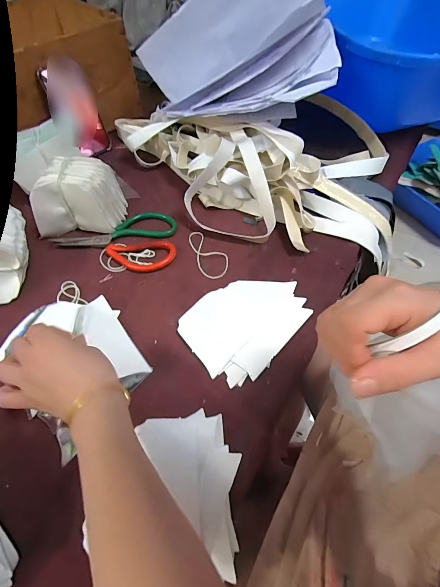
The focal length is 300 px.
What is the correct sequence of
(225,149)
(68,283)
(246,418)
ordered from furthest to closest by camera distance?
(225,149) > (68,283) > (246,418)

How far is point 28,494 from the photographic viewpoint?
0.923 feet

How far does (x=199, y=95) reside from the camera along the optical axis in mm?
509

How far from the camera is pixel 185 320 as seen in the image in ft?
1.30

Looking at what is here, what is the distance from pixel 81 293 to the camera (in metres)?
0.42

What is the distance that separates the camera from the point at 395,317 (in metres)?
0.19

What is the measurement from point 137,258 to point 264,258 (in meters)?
0.19

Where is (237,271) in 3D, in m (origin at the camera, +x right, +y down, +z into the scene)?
(0.025, -0.032, 0.447)

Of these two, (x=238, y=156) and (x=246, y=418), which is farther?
(x=238, y=156)

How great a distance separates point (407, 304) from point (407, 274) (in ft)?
4.31

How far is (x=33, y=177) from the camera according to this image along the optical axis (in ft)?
1.58

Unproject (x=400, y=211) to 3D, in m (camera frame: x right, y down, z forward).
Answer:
(0.830, -0.379, 1.404)

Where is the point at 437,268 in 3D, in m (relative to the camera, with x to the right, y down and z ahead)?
(0.934, -0.107, 1.310)

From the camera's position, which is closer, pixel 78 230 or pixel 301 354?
pixel 301 354

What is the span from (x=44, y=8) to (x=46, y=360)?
0.77 meters

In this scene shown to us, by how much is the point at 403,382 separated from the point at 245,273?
0.28 meters

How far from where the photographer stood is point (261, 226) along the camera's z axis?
1.621ft

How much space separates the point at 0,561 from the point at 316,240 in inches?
19.90

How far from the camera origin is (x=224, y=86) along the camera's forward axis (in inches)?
19.91

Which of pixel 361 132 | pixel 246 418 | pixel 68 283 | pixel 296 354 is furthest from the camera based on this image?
pixel 361 132

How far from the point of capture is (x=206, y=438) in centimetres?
31.9

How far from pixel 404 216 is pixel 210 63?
121.8 cm

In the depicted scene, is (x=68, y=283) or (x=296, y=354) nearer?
(x=296, y=354)
